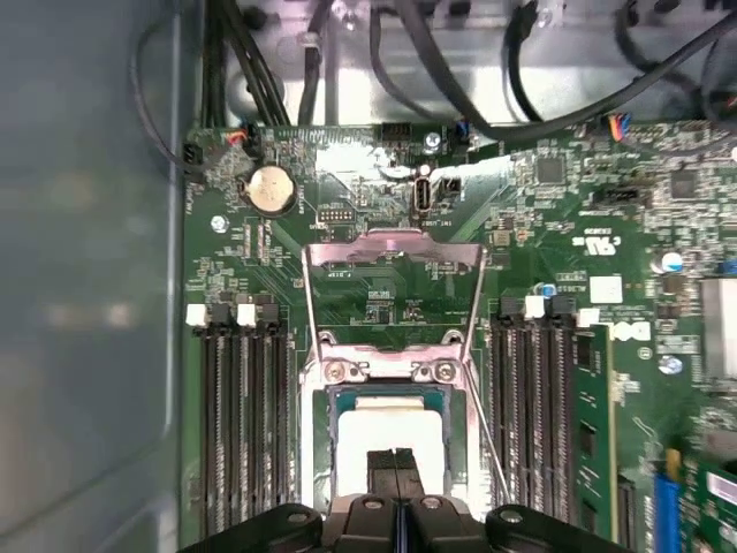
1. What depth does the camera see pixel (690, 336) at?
About 19.5 centimetres.
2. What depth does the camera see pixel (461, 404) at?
About 19.3 centimetres.
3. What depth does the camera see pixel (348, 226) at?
About 20.1 centimetres.
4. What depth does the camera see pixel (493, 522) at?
About 9.9 centimetres.
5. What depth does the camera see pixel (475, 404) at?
About 19.2 centimetres.
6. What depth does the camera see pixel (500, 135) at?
About 18.8 centimetres.
